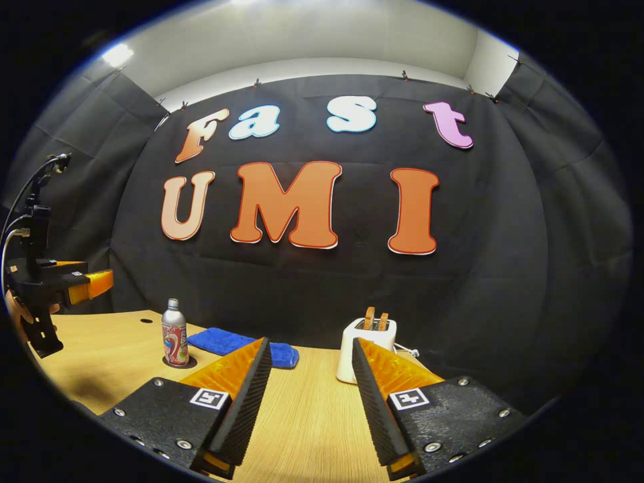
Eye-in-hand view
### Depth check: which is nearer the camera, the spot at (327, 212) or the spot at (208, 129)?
The spot at (327, 212)

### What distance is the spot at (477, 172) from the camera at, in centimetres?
57.2 cm

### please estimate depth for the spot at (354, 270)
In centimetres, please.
65.1 cm

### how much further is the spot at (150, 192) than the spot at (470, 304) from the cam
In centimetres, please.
29.9 cm

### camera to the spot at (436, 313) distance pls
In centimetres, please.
58.0 cm

